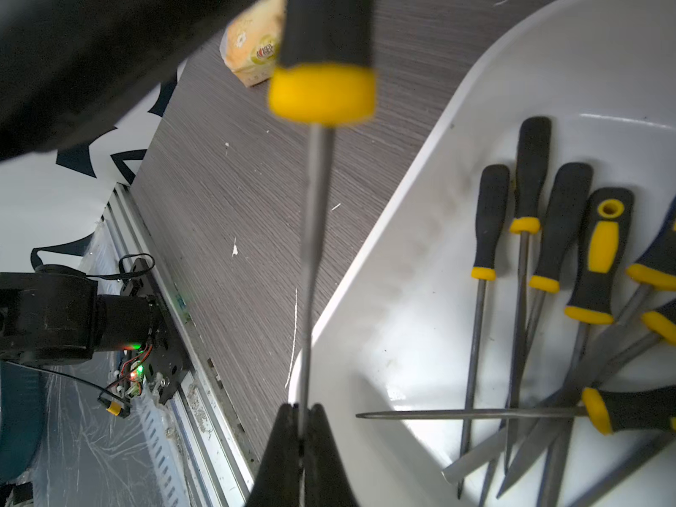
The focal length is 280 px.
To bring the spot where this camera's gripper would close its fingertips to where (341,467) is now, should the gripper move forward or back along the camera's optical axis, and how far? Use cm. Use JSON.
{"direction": "back", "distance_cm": 2.9}

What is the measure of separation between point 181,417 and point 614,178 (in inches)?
15.77

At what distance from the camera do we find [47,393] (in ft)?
1.674

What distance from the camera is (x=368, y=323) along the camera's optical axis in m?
0.181

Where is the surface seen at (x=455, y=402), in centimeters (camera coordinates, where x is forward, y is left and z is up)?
(17.2, -6.7, -8.1)

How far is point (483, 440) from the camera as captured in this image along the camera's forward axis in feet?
0.536

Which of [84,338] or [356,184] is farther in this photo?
[84,338]

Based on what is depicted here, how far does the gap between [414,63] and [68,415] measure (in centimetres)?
69.0

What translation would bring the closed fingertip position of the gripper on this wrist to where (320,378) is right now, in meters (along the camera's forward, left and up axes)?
(0.072, 0.001, -0.018)

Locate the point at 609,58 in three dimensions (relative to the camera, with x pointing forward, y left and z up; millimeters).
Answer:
(137, -116, 78)

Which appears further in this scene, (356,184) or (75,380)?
(75,380)

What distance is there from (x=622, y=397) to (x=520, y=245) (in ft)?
0.229

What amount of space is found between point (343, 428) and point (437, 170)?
148mm

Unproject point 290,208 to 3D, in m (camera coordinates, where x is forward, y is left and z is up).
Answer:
(0.275, 0.048, 0.041)

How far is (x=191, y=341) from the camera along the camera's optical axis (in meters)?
0.317

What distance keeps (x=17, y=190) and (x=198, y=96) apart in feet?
1.114

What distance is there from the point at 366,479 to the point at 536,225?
155mm

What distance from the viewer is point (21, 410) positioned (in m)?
0.464

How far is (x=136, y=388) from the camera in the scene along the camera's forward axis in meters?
0.316

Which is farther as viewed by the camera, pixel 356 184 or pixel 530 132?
pixel 356 184

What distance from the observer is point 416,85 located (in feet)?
0.751

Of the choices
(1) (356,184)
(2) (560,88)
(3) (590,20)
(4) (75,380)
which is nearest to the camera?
(3) (590,20)

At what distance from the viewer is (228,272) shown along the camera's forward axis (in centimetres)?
30.6

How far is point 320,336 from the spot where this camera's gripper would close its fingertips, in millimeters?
59

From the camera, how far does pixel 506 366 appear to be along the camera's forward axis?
0.163 meters

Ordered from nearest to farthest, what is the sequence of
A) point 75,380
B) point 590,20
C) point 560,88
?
1. point 590,20
2. point 560,88
3. point 75,380

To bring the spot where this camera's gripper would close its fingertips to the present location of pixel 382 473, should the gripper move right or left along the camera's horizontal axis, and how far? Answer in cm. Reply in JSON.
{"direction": "right", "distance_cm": 3.5}
